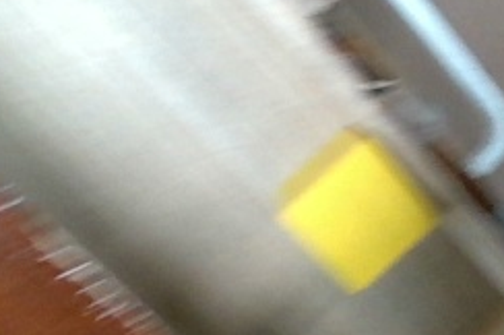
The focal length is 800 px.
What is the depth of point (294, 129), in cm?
37.3
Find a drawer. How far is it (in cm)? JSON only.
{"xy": [100, 69], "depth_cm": 34.9}
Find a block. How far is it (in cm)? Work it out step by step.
Pixel: (356, 209)
Edges: (310, 159), (400, 259)
Size in the image = sqrt((400 - 310)^2 + (259 - 159)^2) = 135 px
Real size: about 6.2 cm
Depth = focal length * real size / size in the image = 800 * 6.2 / 135 = 36.7 cm
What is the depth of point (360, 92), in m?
0.33
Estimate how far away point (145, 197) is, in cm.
37.0
